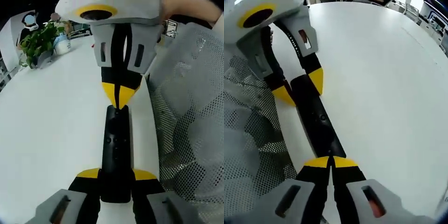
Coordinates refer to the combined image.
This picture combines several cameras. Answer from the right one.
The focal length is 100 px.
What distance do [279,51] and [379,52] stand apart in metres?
0.26

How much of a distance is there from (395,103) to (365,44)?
16.5 cm

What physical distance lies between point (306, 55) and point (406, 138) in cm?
21.1

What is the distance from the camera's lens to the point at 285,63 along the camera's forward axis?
0.596ft

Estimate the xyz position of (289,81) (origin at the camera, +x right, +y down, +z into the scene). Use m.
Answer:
(-0.089, -0.060, 0.169)

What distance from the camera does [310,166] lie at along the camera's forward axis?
0.258 ft

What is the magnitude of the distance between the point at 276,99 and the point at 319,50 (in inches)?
5.53

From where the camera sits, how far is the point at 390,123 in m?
0.15

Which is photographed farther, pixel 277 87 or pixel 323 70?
pixel 323 70

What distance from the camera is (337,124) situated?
15.0 cm

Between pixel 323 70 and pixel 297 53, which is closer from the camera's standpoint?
pixel 297 53

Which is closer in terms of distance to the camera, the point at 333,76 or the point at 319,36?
the point at 333,76

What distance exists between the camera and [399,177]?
4.94 inches

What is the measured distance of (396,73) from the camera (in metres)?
0.18

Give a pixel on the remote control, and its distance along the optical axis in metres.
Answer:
(315, 119), 0.142 metres

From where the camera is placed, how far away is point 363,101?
0.16 meters

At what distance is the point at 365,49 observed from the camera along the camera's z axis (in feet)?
0.64

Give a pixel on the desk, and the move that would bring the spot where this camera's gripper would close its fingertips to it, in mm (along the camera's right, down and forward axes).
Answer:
[392, 93], offset (105, -90, 37)

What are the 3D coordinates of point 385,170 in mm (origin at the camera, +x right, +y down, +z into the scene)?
(85, 99, 131)
